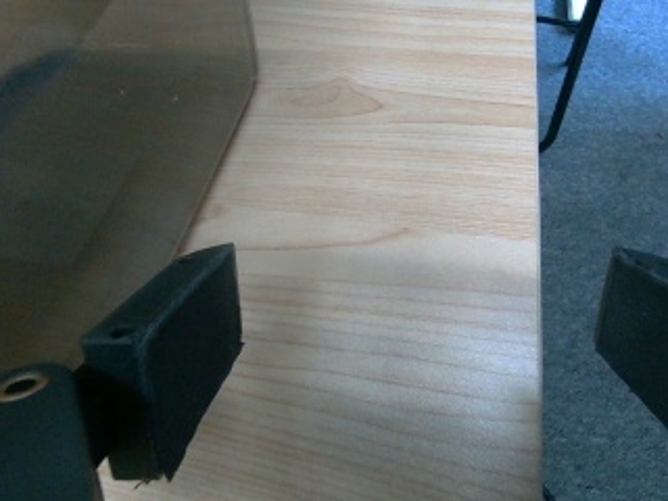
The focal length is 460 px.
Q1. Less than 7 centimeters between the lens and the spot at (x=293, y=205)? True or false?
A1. False

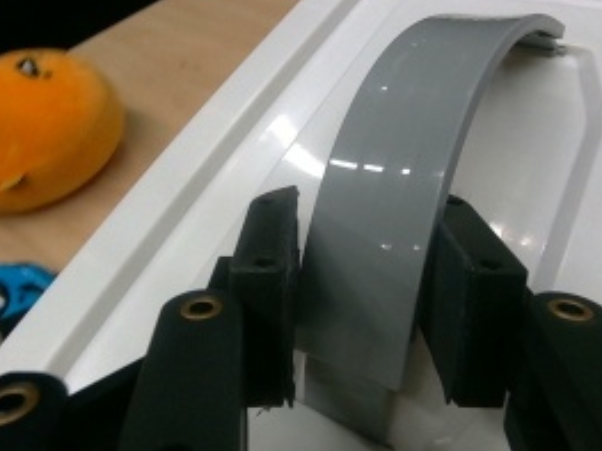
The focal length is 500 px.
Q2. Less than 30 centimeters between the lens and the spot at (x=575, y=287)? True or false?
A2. True

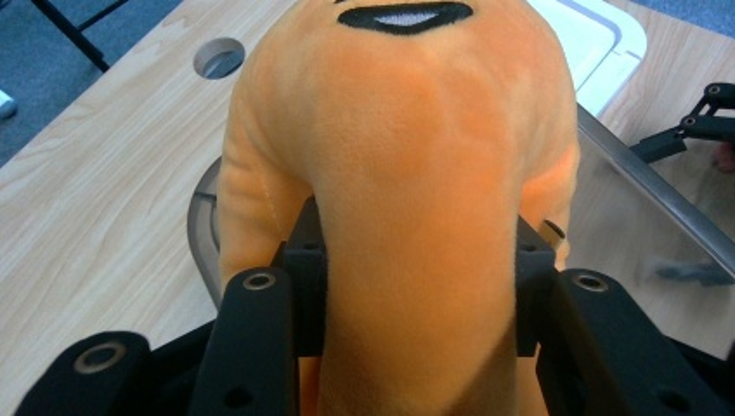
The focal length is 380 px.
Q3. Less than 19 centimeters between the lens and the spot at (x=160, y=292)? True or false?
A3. False

